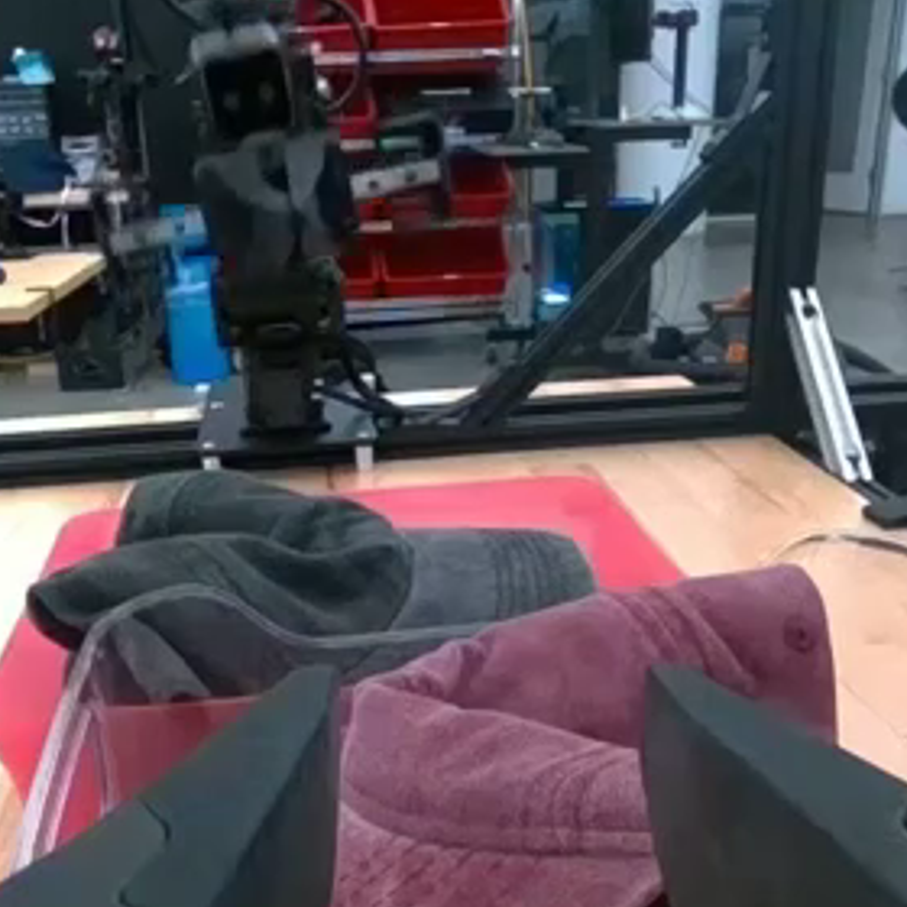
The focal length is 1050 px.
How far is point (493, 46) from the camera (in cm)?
360.6
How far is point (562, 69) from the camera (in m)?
3.605
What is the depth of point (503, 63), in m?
3.665
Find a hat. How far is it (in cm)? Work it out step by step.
Location: (332, 545)
Edges: (40, 583), (591, 583)
Span in the image = 591 - 40 = 551 px
Actual span ~ 20.2 cm
Distance = focal length * actual span / span in the image = 1050 * 20.2 / 551 = 38.5 cm
